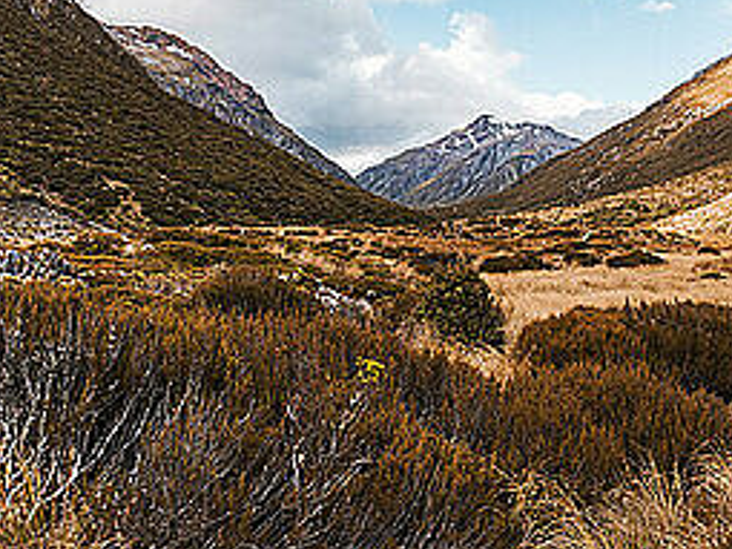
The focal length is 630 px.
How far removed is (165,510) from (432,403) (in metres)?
2.00

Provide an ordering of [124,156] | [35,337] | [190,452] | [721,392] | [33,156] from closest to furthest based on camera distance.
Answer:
1. [190,452]
2. [35,337]
3. [721,392]
4. [33,156]
5. [124,156]

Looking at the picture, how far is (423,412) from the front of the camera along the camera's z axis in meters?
4.13

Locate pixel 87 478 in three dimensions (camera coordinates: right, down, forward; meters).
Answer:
(-1.08, 0.78, 2.92)

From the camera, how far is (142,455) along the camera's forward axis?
2853 mm

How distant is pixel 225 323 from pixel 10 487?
6.22 ft

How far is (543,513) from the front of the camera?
3289mm

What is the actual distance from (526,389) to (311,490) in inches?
87.8

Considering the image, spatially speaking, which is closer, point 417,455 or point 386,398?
point 417,455

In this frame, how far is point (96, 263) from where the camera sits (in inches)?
514

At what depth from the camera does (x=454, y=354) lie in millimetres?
7024

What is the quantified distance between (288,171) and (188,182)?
19.9 metres

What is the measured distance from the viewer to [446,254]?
26240 mm

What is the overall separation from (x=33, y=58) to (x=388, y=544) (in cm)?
6073

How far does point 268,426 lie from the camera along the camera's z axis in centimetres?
312

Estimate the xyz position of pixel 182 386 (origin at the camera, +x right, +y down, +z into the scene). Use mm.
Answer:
(-876, 515, 3469)

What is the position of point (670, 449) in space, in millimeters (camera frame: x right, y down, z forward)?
(1908, 1050, 3861)

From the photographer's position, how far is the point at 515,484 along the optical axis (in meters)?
3.38

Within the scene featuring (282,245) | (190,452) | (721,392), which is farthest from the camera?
(282,245)

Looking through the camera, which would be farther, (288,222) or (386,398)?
(288,222)

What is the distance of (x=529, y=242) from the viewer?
37653 mm

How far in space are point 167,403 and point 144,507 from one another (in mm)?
647

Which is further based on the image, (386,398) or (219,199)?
(219,199)
